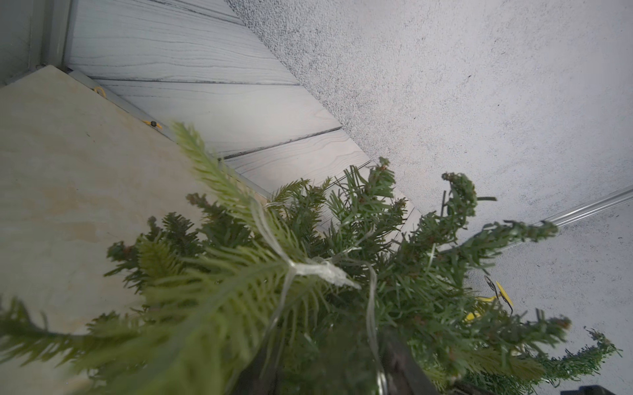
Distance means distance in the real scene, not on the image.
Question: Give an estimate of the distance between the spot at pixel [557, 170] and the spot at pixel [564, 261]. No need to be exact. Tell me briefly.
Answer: Roughly 315 mm.

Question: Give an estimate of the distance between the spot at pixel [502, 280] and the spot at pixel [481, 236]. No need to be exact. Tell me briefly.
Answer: Roughly 911 mm.

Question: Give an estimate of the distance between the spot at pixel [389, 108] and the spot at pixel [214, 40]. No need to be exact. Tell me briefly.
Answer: Roughly 338 mm.

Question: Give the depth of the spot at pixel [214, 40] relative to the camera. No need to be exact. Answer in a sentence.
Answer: It's about 353 mm away.

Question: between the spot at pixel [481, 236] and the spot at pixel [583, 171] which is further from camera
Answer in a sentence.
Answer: The spot at pixel [583, 171] is further.

